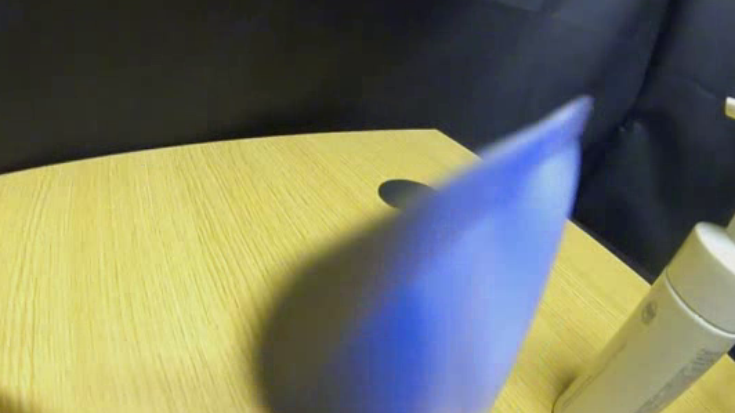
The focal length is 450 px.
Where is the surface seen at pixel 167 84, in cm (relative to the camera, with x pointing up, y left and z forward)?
(12.4, 16.8, 33.6)

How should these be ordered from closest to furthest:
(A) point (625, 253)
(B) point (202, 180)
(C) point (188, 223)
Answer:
(C) point (188, 223) < (B) point (202, 180) < (A) point (625, 253)

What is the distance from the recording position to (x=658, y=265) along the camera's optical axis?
0.625 metres

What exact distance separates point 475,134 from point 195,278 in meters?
0.433

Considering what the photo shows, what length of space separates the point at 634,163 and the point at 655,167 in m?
0.040

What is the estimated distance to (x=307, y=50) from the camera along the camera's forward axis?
38.6cm

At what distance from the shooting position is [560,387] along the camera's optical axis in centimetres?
20.7

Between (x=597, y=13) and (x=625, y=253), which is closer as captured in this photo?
(x=597, y=13)

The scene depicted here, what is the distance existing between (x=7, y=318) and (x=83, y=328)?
52mm

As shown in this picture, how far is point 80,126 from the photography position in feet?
1.018

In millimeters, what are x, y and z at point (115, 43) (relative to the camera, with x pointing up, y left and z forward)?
(157, 198, 288)

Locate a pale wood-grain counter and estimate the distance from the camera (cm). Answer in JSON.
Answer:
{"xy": [141, 264], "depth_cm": 23.6}

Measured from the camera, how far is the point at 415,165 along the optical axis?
43.8 cm

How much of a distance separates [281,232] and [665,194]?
0.633 metres

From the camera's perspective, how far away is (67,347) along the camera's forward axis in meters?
0.171

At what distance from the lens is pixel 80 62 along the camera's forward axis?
280 millimetres

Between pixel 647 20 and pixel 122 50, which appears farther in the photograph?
pixel 647 20

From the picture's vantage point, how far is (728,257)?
0.111 meters
